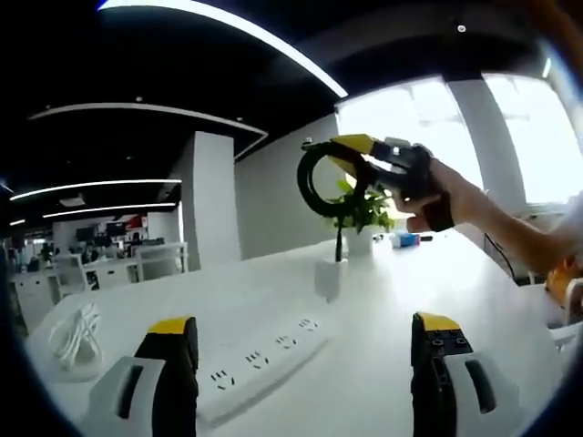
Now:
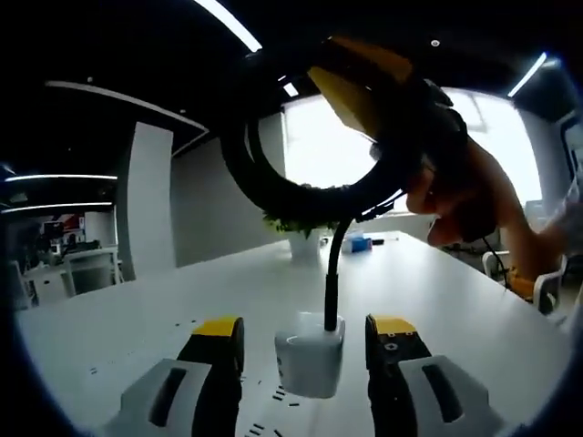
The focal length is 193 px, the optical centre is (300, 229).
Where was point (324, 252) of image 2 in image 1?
[378, 247]
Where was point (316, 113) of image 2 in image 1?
[367, 110]
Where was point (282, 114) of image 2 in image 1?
[336, 114]
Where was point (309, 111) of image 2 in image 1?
[360, 109]
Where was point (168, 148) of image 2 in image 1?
[230, 153]
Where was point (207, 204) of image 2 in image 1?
[271, 203]
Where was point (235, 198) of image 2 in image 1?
[298, 197]
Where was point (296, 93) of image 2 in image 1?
[346, 94]
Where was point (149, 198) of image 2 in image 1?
[215, 198]
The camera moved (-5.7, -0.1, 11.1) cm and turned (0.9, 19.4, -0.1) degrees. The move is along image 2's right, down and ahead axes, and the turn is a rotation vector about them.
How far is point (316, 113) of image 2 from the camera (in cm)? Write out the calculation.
In image 1: (367, 110)
Lens distortion: too large to triangulate
Estimated depth ≈ 224.1 cm
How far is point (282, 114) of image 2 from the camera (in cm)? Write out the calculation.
In image 1: (336, 114)
Lens distortion: too large to triangulate
Estimated depth ≈ 237.5 cm
